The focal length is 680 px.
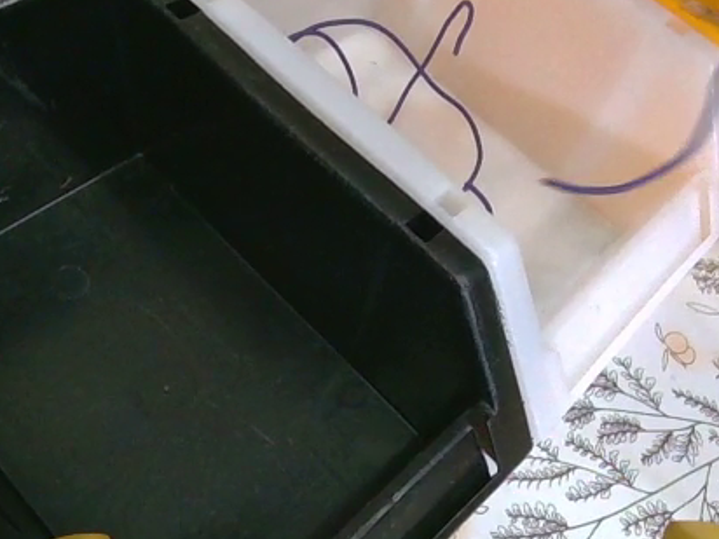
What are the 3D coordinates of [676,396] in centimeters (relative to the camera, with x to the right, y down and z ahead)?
(11.3, 4.6, 23.8)

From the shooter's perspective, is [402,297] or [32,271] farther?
[32,271]

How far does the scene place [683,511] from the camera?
0.216m

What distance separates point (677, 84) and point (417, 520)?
16.1 centimetres

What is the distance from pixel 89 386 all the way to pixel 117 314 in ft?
0.082

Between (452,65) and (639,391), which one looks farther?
(452,65)

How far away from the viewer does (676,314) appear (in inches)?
10.09

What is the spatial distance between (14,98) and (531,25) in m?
0.172

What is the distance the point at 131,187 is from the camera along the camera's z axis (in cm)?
24.3

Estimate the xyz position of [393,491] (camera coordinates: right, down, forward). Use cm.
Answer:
(0.8, 5.4, 16.2)

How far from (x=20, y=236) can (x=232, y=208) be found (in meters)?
0.073

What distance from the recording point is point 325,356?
221 millimetres

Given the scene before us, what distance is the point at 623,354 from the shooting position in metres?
0.244

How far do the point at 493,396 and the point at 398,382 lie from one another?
40 millimetres

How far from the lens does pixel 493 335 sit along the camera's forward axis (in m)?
0.165

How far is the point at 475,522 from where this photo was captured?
0.204m

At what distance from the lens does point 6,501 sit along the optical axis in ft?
0.592

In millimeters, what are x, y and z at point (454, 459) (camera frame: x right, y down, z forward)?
(24, 49, 171)

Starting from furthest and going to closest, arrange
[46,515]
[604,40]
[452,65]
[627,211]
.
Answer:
1. [452,65]
2. [627,211]
3. [604,40]
4. [46,515]

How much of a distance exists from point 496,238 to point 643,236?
79mm

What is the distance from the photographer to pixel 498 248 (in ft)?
0.525

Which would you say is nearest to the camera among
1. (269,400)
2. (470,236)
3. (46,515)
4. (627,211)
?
(470,236)
